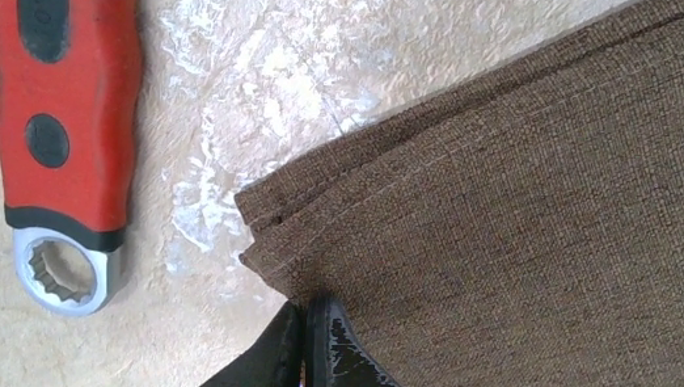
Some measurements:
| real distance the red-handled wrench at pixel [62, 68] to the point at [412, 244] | 9.6 cm |
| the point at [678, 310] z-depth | 14.2 cm |
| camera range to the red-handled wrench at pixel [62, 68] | 13.3 cm |
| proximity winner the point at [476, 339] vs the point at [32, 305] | The point at [476, 339] |
